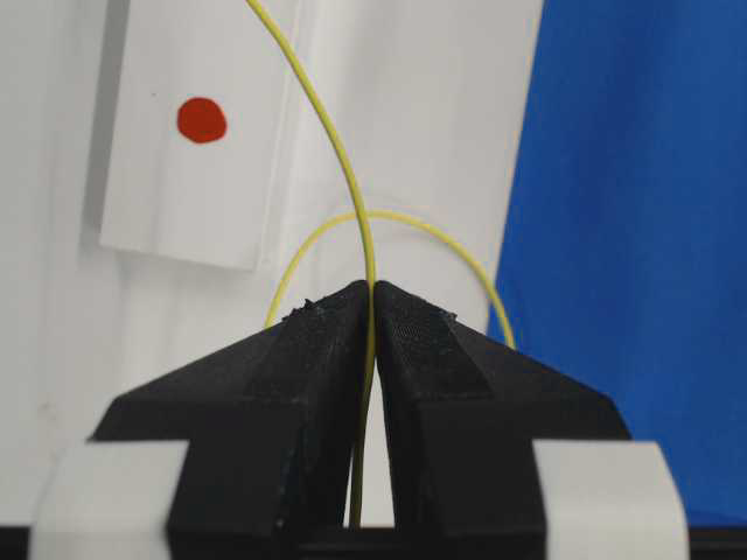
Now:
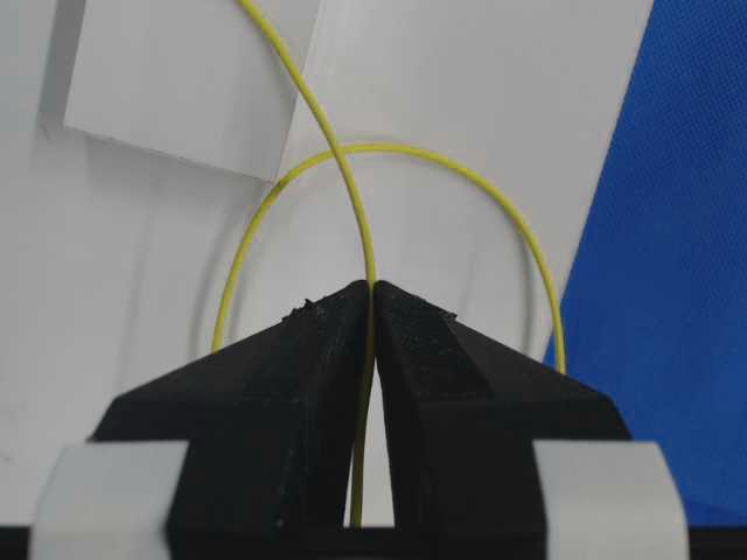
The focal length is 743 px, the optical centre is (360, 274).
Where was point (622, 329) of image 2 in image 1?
[541, 358]
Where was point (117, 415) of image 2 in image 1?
on the gripper
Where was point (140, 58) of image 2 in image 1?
[151, 193]
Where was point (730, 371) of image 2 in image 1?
[633, 383]
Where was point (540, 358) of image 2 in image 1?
hidden
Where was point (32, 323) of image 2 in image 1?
[84, 393]
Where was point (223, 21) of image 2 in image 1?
[208, 161]
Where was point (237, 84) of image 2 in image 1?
[222, 204]
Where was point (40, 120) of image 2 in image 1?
[81, 242]
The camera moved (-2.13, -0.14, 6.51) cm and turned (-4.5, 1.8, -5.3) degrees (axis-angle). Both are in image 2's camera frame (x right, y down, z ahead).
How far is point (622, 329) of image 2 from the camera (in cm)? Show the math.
Match in image 1: (541, 358)
Lens distortion: small
Without the rotation = (541, 358) rotated by (4.5, -1.8, 5.3) degrees = (510, 314)
Disparity in x = 510 − 622 = -112 px
Pixels from centre = 510 − 360 = 150 px
Depth = (focal length × move right − pixels from centre × move ahead) / disparity = (743 × (-2.13) − 150 × 6.51) / (-112) = (-1582.59 − 976.5) / (-112) = -2559.09 / (-112) = 22.8 cm
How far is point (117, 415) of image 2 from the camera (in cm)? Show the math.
Match in image 1: it moves with the camera, so can't triangulate
Estimated depth ≈ 7.7 cm
